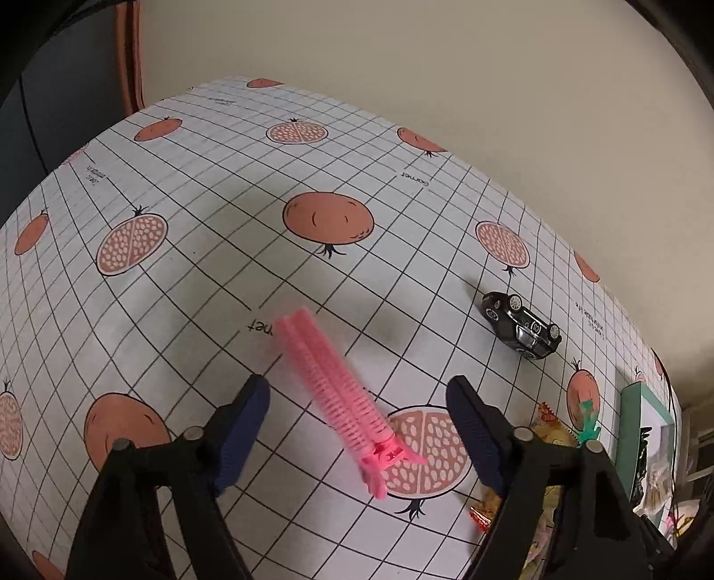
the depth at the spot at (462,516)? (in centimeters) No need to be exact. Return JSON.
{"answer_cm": 12}
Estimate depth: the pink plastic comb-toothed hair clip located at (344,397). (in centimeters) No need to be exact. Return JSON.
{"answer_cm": 12}
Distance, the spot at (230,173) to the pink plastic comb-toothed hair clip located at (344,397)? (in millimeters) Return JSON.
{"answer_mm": 215}
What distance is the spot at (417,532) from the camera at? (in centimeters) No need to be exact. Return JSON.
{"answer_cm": 12}
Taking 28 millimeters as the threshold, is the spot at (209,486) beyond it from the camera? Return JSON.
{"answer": true}
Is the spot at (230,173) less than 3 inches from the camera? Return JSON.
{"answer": false}
